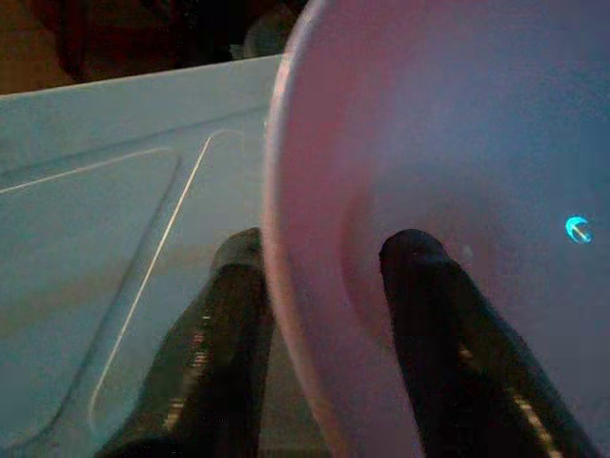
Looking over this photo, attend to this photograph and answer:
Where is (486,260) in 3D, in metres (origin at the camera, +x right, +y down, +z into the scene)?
(0.066, 0.013, 0.140)

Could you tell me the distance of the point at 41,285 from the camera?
0.330 feet

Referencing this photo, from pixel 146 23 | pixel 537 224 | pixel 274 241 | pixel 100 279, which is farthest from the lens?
pixel 146 23

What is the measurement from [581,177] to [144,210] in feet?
0.476

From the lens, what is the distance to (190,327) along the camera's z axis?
6.4cm

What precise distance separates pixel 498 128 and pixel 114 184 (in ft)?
0.417

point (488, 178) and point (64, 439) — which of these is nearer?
point (64, 439)

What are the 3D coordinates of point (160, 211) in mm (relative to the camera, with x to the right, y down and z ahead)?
(-46, -4, 123)

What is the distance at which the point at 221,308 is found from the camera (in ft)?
0.212

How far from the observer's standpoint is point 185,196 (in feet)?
0.420

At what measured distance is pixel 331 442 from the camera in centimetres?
6.7

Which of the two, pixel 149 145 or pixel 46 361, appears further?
pixel 149 145

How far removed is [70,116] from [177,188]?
0.042 meters

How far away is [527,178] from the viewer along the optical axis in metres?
0.135

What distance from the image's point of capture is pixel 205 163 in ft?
0.449

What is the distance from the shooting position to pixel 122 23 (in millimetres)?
903

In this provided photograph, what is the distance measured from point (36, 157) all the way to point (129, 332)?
0.061m

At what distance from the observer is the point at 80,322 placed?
0.329ft

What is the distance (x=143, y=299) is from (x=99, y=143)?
55 millimetres

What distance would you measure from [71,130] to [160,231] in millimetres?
45

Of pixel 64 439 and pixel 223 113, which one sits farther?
pixel 223 113

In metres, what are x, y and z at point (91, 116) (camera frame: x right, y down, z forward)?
(-0.072, -0.036, 0.130)

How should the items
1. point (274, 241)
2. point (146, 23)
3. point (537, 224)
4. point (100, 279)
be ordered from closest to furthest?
point (274, 241)
point (100, 279)
point (537, 224)
point (146, 23)
